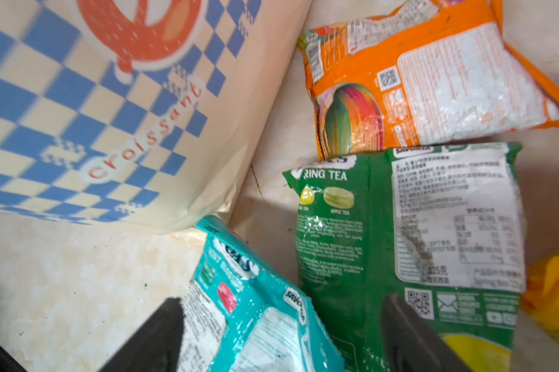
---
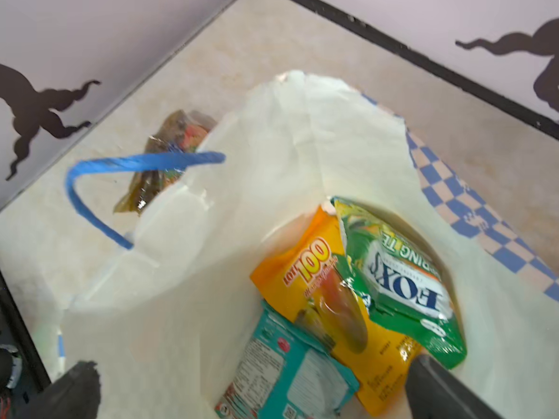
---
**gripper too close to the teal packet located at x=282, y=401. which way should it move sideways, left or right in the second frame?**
Left

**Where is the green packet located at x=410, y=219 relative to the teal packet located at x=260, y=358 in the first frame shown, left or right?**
Right

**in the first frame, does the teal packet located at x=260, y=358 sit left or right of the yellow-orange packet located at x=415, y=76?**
Left

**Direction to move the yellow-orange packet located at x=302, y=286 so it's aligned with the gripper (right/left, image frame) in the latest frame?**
Left

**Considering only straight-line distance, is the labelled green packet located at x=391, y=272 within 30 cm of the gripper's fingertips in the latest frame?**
Yes

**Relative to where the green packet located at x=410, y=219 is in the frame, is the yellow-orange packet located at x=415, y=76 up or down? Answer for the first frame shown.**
Up

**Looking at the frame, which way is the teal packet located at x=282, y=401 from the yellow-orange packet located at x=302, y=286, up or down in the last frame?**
Down

